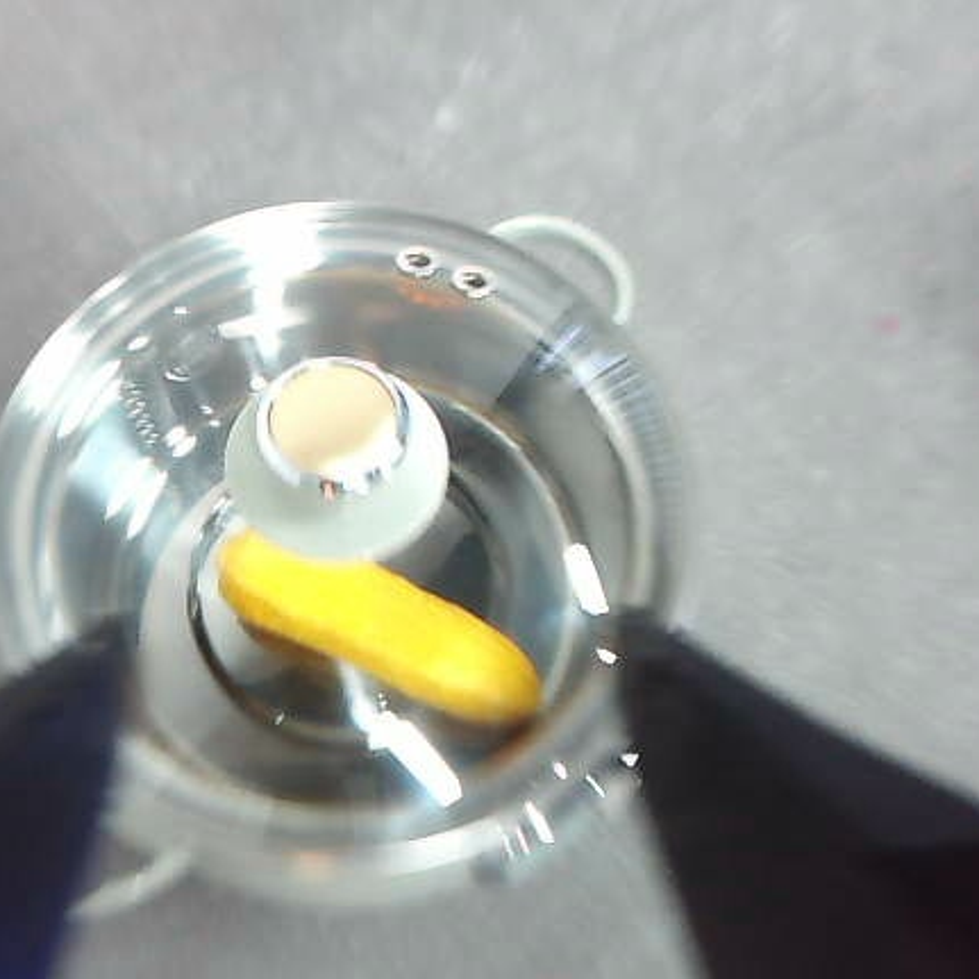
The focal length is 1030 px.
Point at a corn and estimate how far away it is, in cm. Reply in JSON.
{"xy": [378, 630], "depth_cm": 37.8}
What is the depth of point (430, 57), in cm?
62.4
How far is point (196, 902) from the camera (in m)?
0.42
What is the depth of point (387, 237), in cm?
39.3
